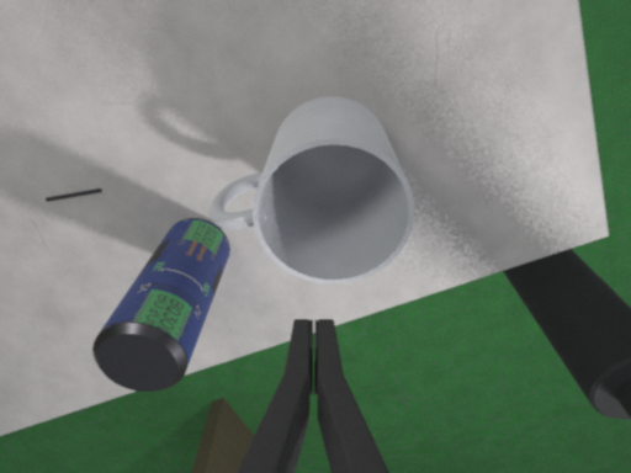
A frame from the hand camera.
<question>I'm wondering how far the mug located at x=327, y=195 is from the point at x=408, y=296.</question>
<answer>About 12.4 cm.</answer>
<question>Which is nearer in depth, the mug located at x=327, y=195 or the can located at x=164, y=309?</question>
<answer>The can.</answer>
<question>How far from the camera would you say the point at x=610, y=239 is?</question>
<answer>About 120.7 cm.</answer>
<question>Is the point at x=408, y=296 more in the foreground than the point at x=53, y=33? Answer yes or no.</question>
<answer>No.</answer>
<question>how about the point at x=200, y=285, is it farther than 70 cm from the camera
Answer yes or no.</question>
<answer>No.</answer>
